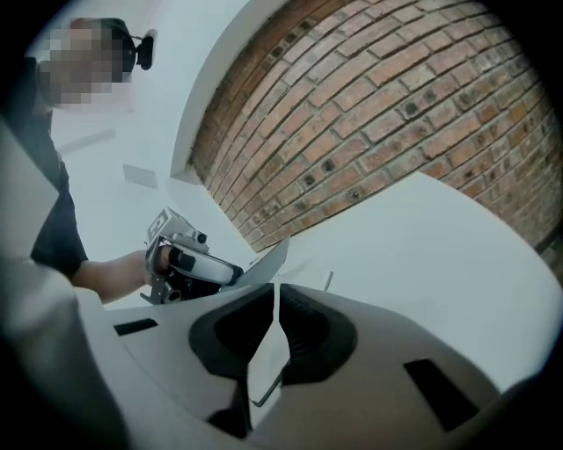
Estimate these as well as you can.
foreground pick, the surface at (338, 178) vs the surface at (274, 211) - The surface at (338, 178)
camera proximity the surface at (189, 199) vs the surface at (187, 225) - The surface at (187, 225)
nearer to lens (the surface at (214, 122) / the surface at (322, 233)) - The surface at (322, 233)
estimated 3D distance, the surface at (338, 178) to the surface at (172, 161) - 76.9cm
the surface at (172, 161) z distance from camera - 54.2cm
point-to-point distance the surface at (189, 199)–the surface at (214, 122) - 42.5cm
